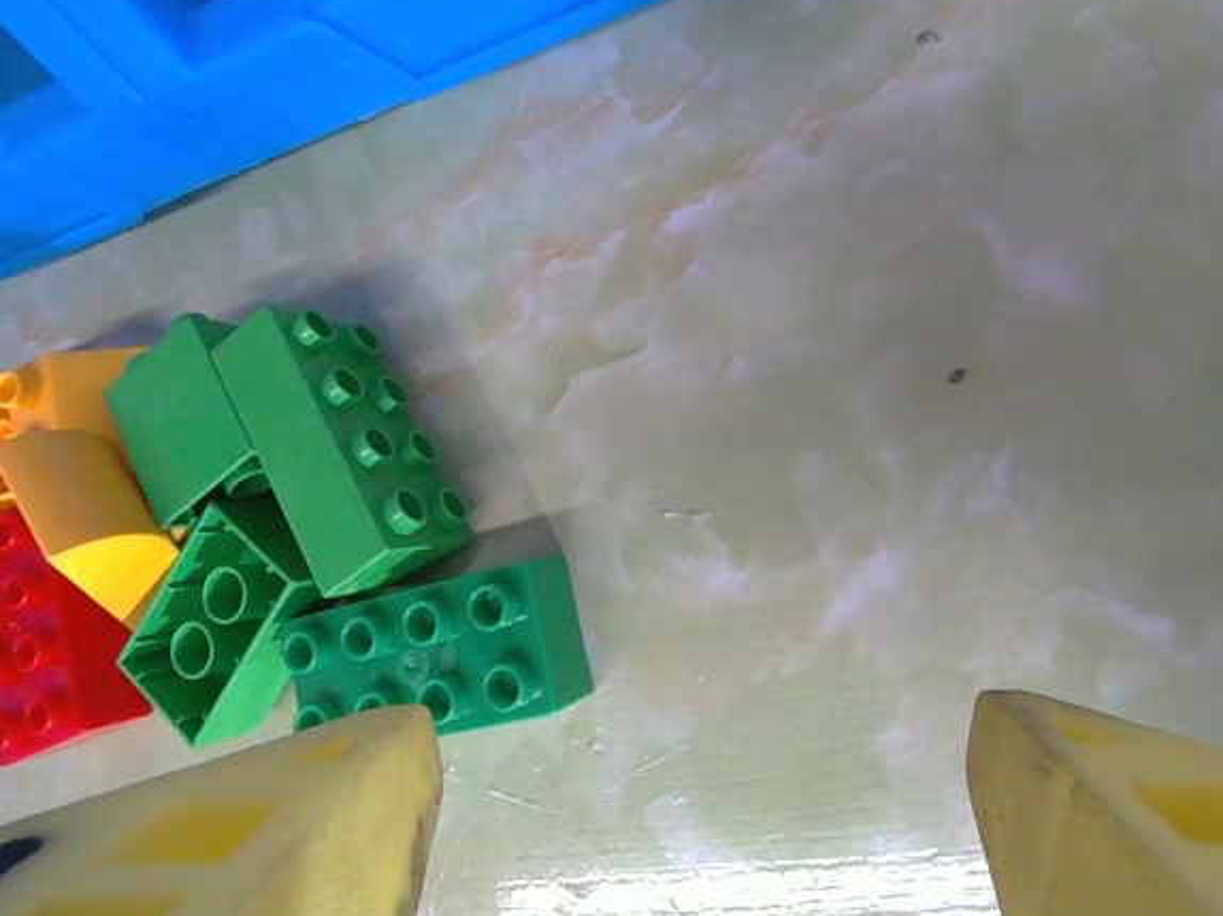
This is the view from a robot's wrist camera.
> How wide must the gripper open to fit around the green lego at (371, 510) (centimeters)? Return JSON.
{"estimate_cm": 3.5}
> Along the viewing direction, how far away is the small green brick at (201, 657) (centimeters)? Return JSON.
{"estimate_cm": 19.6}
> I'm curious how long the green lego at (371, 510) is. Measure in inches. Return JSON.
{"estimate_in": 2.6}
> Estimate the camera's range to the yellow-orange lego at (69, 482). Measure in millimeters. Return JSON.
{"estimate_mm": 177}
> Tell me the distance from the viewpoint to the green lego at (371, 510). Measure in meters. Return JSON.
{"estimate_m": 0.169}
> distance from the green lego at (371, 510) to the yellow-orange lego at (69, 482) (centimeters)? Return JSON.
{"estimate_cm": 6.9}
